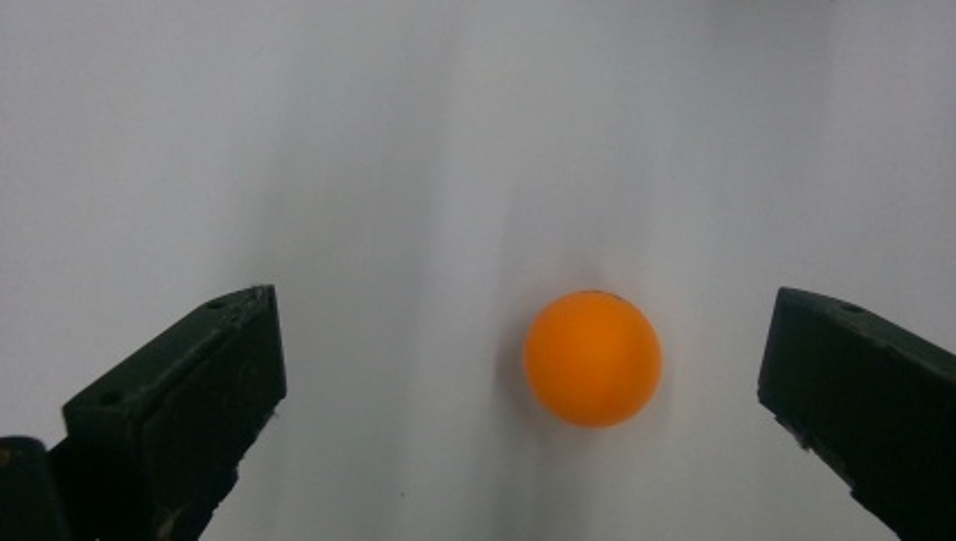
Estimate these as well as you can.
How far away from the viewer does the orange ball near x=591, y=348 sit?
Approximately 5.2 inches.
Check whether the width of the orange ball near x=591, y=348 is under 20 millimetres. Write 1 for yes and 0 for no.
0
